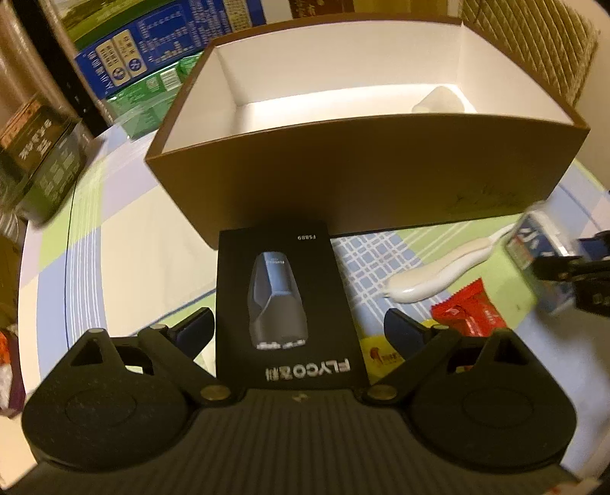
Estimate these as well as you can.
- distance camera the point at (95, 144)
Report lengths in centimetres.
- ~42.6 centimetres
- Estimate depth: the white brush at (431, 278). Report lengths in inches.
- ~7.7 inches
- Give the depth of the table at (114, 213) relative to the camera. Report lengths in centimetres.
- ~31.2 centimetres
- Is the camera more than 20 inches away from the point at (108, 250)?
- no
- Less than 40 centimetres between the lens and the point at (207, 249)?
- yes
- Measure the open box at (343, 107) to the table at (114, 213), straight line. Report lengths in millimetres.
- ~328 millimetres
